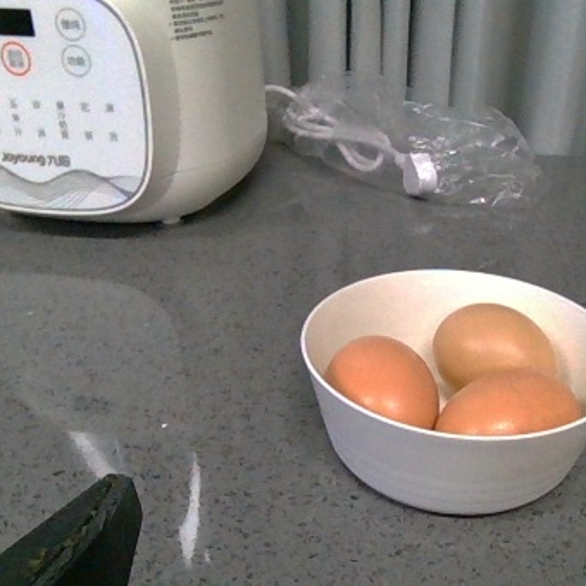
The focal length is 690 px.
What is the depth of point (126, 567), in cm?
9.7
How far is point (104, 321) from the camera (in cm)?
35.7
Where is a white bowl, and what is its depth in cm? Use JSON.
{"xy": [445, 473], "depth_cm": 21.9}
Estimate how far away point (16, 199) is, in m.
0.43
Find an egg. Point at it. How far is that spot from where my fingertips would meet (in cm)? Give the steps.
Where the fingertips would meet: at (403, 497), depth ~ 10.0 cm
Egg: at (373, 369), depth ~ 24.7 cm
Forward = object depth - fingertip depth = 24.7 - 10.0 = 14.7 cm
Right of the fingertips ~ 0.1 cm
Down from the fingertips ~ -1.3 cm
Straight-line distance = sqrt(forward**2 + right**2 + down**2) = sqrt(14.7**2 + 0.1**2 + (-1.3)**2) = 14.8 cm
